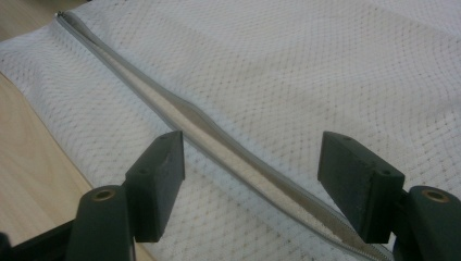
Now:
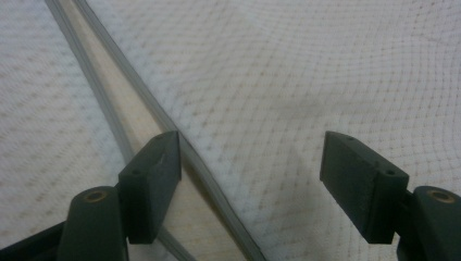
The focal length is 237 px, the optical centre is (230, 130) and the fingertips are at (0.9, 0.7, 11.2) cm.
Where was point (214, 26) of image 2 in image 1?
[190, 45]
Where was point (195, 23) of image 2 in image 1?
[179, 47]
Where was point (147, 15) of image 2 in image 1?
[151, 50]
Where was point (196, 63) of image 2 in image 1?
[184, 65]
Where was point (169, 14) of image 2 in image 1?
[163, 46]
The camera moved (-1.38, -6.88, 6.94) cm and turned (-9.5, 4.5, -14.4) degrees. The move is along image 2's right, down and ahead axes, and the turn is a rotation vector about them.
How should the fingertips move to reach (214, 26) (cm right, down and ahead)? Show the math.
In image 1: (190, 45)
Lens distortion: small
Corrected for the turn = (190, 45) rotated by (9.5, -4.5, 14.4) degrees = (197, -15)
Parallax in y = -15 - 26 = -41 px
Pixels from centre = -15 - 130 = -145 px
Depth = (focal length * move down - pixels from centre * move ahead) / parallax = (237 * (-6.88) - (-145) * 6.94) / (-41) = (-1630.56 - (-1006.3)) / (-41) = -624.26 / (-41) = 15.2 cm
Right of the camera = (x - centre x) * depth / focal length = (214 - 230) * 15.2 / 237 = -1.0 cm
Down from the camera = (y - centre y) * depth / focal length = (26 - 130) * 15.2 / 237 = -6.7 cm
Offset = (right, down, depth) - fingertips = (-1.0, -6.7, 15.2) - (0.9, 0.7, 11.2) = (-1.9, -7.4, 4.0) cm
If I closed now, would that point be between the fingertips? no
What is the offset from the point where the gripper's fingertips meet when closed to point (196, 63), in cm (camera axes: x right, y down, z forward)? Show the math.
In image 1: (184, 65)
Lens distortion: small
Corrected for the turn = (184, 65) rotated by (9.5, -4.5, 14.4) degrees = (185, 6)
Parallax in y = 6 - 63 = -57 px
Pixels from centre = 6 - 130 = -124 px
Depth = (focal length * move down - pixels from centre * move ahead) / parallax = (237 * (-6.88) - (-124) * 6.94) / (-57) = (-1630.56 - (-860.56)) / (-57) = -770 / (-57) = 13.5 cm
Right of the camera = (x - centre x) * depth / focal length = (196 - 230) * 13.5 / 237 = -1.9 cm
Down from the camera = (y - centre y) * depth / focal length = (63 - 130) * 13.5 / 237 = -3.8 cm
Offset = (right, down, depth) - fingertips = (-1.9, -3.8, 13.5) - (0.9, 0.7, 11.2) = (-2.8, -4.5, 2.3) cm
If I closed now, would that point be between the fingertips? no
